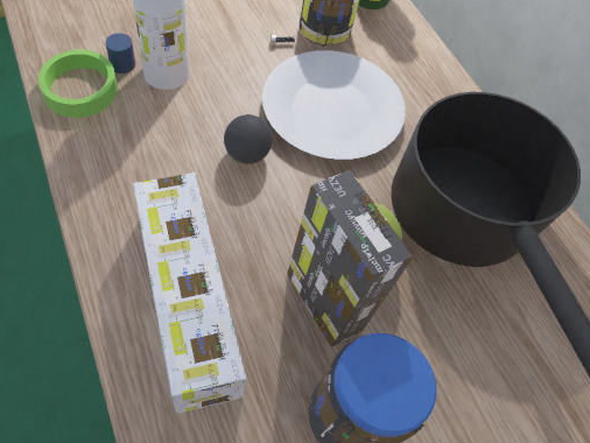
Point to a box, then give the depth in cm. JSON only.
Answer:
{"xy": [188, 295], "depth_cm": 49.5}

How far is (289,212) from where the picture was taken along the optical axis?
634mm

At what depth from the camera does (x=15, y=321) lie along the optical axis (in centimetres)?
128.3

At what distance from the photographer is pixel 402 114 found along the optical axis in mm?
707

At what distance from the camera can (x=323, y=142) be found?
680 mm

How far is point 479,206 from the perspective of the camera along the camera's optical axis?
0.67 metres

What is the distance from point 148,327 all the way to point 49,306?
89.5 cm

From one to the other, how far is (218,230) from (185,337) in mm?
163

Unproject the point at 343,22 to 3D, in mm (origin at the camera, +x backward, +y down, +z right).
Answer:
(-745, -263, 63)

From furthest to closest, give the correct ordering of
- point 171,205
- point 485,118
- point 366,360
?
point 485,118, point 171,205, point 366,360

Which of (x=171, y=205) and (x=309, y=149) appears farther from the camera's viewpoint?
(x=309, y=149)

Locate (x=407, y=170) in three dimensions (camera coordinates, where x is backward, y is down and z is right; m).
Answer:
(-0.602, -0.054, 0.118)

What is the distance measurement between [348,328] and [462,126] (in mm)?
298

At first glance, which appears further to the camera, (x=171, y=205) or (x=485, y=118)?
(x=485, y=118)

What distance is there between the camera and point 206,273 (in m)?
0.51

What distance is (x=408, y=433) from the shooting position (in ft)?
1.38

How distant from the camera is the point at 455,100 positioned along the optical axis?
0.63 m

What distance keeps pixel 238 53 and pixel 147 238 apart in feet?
1.13
